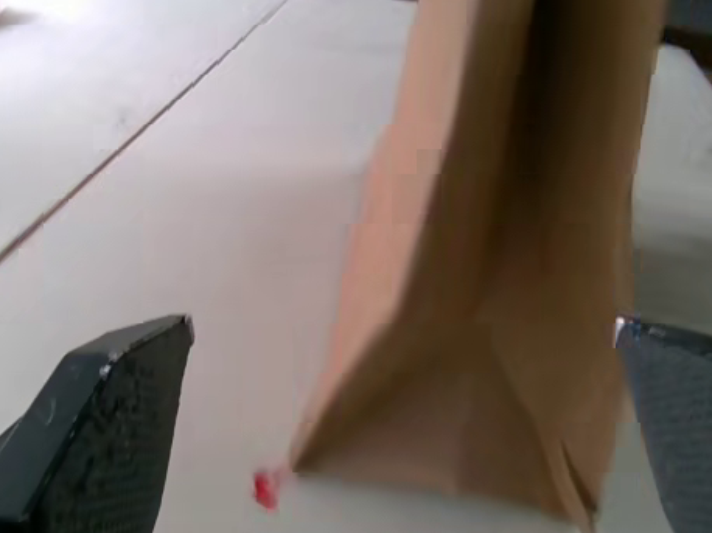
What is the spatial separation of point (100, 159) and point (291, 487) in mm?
213

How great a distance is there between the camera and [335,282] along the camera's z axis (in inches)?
10.22

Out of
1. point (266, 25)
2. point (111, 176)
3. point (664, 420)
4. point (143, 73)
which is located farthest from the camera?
point (266, 25)

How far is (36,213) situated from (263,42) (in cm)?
28.1

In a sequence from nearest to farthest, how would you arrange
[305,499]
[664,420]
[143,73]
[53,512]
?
[53,512]
[664,420]
[305,499]
[143,73]

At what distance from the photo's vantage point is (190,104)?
0.382 m

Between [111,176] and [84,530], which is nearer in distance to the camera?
[84,530]

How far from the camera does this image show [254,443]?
0.186m

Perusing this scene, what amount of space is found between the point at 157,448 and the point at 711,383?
0.071 metres

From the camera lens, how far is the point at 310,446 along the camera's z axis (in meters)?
0.178

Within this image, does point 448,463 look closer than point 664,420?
No

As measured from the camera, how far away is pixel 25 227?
0.259m

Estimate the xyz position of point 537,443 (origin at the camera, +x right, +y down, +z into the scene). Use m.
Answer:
(0.055, 0.054, 0.184)

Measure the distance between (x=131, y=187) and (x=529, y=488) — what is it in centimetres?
22.5

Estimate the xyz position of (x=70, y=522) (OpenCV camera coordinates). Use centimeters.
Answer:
(-2.9, 2.6, 5.9)

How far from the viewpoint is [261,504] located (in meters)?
0.171

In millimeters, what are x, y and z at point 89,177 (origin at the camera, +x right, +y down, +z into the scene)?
(-130, -43, 298)

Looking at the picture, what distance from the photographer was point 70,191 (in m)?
0.285

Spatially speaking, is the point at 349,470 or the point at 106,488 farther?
the point at 349,470

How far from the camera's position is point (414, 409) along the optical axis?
7.29 inches

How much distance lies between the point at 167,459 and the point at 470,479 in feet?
0.393

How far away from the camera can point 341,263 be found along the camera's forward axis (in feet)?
0.890

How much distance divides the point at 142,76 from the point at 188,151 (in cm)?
10.7
